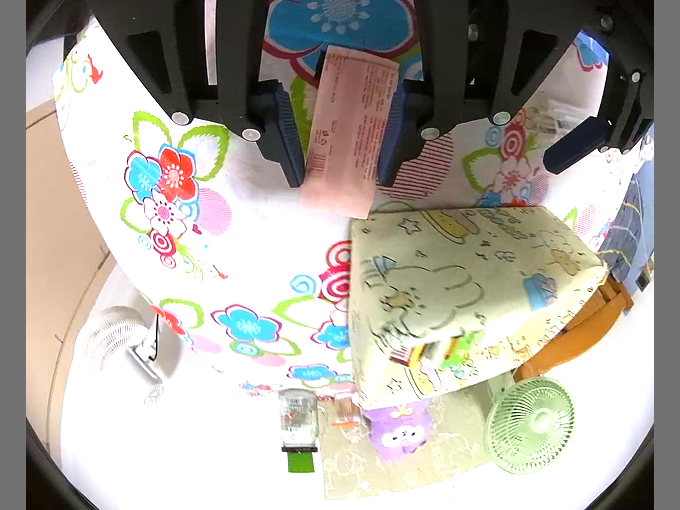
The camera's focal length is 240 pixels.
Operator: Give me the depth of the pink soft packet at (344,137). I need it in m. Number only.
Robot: 0.117
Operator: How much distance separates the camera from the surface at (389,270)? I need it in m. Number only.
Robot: 0.119
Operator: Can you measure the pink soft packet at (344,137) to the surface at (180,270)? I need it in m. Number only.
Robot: 0.181
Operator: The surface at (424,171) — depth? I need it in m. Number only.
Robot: 0.148
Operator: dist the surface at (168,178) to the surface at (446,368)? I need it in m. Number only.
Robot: 0.291
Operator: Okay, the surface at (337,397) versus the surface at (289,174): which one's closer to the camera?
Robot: surface at (289,174)
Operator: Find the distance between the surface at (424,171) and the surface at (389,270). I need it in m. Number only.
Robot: 0.074
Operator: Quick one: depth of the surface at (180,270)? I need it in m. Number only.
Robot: 0.184
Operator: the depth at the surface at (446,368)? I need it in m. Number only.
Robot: 0.203
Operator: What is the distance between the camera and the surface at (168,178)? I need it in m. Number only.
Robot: 0.130
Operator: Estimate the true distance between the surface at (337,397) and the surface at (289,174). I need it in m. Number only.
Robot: 0.524
